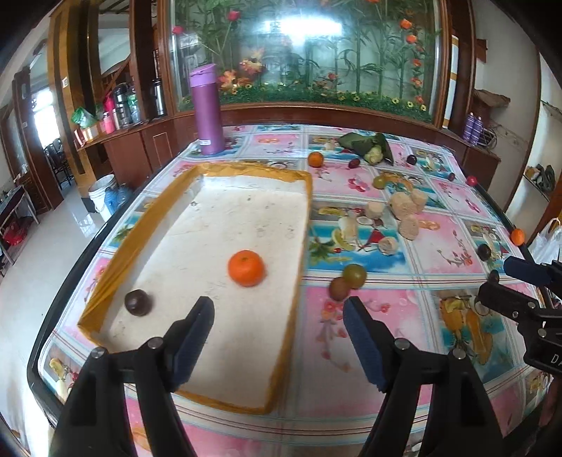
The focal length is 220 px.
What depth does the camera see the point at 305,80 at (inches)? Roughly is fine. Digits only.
40

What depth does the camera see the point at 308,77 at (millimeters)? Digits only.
1015

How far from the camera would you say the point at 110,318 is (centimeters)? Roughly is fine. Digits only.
17

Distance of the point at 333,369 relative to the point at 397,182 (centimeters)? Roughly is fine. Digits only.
36

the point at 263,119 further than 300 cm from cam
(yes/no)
No.

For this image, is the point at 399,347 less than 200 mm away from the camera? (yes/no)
Yes.

